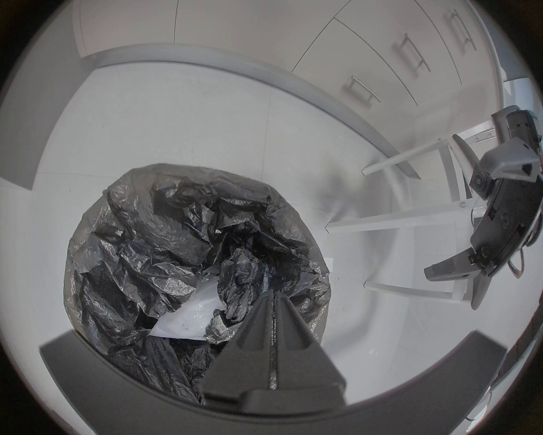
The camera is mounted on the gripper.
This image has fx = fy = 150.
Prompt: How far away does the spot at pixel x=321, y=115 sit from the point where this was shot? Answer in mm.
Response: 527 mm

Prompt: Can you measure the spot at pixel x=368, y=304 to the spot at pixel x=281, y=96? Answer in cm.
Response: 94 cm

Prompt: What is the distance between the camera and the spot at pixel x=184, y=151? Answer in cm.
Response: 31 cm

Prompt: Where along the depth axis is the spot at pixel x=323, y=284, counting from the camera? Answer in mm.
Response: 118 mm

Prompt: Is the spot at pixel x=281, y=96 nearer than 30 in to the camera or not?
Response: yes

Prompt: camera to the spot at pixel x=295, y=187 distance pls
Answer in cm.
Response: 43 cm

